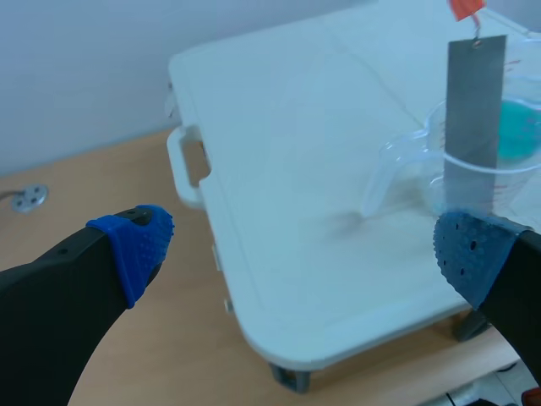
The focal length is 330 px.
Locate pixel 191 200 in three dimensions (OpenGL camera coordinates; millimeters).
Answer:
(-91, 11, -369)

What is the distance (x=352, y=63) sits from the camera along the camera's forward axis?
1.660 feet

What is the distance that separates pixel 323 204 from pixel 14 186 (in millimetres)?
734

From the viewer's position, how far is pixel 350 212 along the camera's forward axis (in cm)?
32.9

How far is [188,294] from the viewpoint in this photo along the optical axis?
0.540 meters

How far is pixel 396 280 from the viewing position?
0.281 meters

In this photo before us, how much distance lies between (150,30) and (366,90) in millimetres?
451

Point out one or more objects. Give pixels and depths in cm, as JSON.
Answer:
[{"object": "plate", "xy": [473, 111], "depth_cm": 28.2}]

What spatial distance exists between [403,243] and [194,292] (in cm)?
36.0

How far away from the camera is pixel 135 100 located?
0.732 metres

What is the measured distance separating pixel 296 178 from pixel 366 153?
0.088 m

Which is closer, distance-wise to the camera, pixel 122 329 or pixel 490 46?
pixel 490 46

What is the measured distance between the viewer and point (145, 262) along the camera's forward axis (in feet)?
0.336

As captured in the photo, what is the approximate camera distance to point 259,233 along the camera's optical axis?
32.2 centimetres

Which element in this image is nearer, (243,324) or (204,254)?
(243,324)

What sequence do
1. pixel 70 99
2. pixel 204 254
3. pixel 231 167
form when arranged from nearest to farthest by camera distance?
pixel 231 167
pixel 204 254
pixel 70 99

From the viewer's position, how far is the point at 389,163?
358mm

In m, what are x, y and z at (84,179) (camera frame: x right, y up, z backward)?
(-0.410, 0.065, -0.718)
